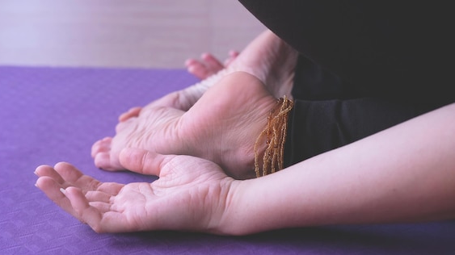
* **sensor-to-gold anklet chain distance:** 96 cm
